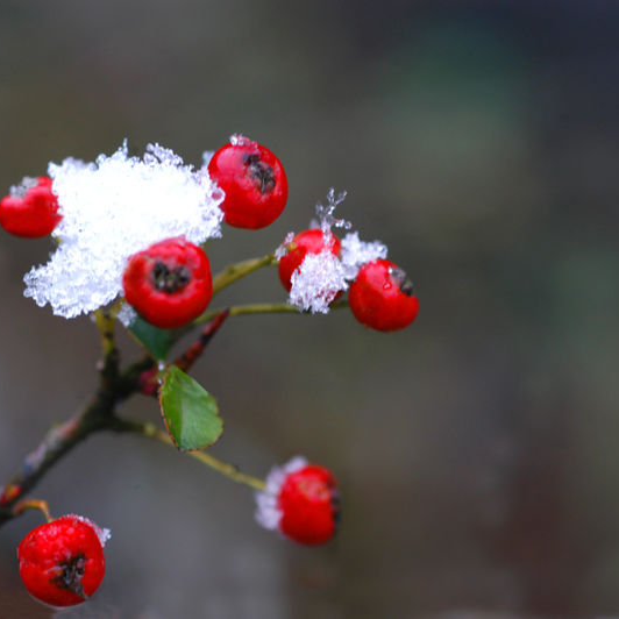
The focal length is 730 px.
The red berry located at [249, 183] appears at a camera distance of 5.7 cm.
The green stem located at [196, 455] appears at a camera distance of 6.9 cm.
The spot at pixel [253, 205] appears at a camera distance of 5.7 cm.
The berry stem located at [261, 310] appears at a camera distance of 6.5 cm.
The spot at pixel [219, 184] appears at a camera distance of 5.8 cm.
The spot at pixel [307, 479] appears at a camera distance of 8.8 cm.
